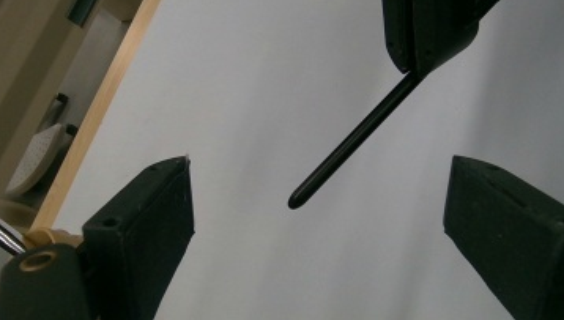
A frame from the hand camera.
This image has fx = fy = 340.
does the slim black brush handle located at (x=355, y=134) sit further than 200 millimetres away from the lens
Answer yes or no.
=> No
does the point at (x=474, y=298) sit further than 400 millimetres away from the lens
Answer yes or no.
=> No
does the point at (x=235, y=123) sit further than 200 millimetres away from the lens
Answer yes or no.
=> Yes
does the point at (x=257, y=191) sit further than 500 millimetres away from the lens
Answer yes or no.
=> No
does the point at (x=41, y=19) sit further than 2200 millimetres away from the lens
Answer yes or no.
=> No
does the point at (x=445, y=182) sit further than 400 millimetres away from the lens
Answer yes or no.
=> No
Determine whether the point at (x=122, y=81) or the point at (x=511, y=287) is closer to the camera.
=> point at (x=511, y=287)
